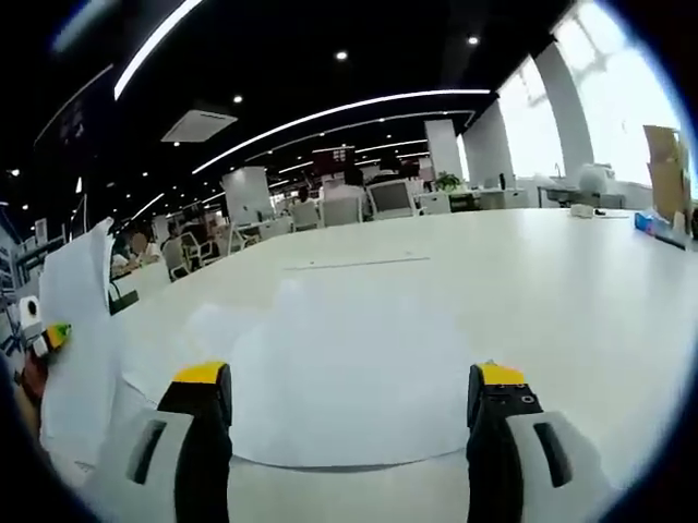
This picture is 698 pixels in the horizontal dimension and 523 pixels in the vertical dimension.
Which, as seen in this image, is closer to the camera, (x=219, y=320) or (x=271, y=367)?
(x=271, y=367)

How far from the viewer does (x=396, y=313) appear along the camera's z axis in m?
0.240

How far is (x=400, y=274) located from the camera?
34.7 centimetres

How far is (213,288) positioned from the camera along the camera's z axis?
45.2 cm

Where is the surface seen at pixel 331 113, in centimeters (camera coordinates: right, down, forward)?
(-37.9, -313.7, 401.7)

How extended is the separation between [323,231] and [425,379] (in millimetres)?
887

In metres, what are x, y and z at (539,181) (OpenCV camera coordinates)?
(2.441, -1.077, 2.052)

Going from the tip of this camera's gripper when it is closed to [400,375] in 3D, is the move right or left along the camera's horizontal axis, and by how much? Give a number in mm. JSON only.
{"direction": "right", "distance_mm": 26}

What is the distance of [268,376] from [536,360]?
0.217 metres

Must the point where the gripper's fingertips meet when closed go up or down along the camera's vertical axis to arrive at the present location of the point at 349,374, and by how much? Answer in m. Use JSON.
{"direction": "down", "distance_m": 0.028}

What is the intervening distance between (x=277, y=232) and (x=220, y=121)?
6.923 ft

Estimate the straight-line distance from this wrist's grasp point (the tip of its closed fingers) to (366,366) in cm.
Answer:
4.7

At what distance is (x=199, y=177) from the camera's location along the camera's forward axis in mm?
4537

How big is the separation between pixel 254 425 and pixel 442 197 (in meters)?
3.127

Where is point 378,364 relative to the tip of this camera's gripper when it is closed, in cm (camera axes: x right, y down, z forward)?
(1.2, 2.3, 4.0)

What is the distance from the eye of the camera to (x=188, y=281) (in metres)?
0.574

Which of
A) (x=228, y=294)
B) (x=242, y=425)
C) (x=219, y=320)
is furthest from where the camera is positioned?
(x=228, y=294)

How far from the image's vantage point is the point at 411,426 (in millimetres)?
106

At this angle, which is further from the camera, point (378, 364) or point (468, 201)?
point (468, 201)

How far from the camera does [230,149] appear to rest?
4.013 metres

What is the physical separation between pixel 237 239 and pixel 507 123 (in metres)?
5.052

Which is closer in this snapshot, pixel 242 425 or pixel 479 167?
pixel 242 425

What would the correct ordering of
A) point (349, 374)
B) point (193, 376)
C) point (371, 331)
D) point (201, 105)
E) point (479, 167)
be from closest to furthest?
1. point (193, 376)
2. point (349, 374)
3. point (371, 331)
4. point (201, 105)
5. point (479, 167)

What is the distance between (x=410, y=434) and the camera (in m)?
0.101

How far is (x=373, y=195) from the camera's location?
2.217 metres

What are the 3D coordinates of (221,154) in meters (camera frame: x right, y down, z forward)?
(-2.784, -2.428, 4.048)

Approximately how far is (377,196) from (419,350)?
2.191m
